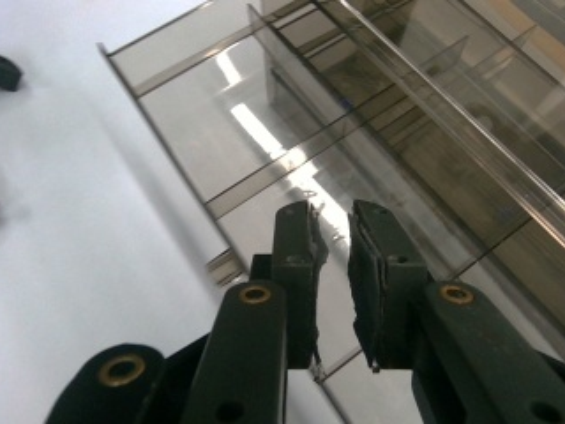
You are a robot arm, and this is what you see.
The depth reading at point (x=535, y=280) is 8.4 in.
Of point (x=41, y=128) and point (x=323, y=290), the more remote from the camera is point (x=41, y=128).
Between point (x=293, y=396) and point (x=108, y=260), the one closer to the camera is point (x=293, y=396).
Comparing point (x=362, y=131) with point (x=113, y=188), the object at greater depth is point (x=113, y=188).
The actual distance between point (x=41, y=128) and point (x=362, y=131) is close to 8.3 in.
